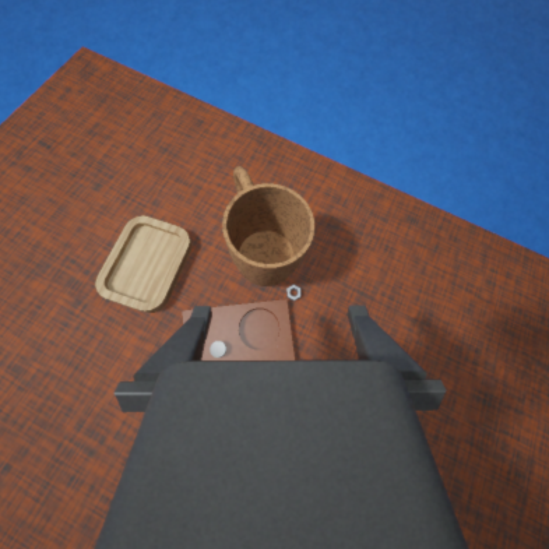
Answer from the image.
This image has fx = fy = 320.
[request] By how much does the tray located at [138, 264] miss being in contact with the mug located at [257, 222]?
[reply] roughly 4.4 centimetres
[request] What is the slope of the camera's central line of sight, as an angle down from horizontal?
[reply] roughly 74 deg
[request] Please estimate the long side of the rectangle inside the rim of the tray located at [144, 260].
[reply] roughly 7.2 centimetres
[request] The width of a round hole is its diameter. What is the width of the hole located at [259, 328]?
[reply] roughly 3.8 centimetres
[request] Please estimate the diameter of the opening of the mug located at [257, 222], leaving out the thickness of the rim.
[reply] roughly 6.6 centimetres
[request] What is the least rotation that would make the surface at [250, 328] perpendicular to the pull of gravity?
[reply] roughly 0 deg
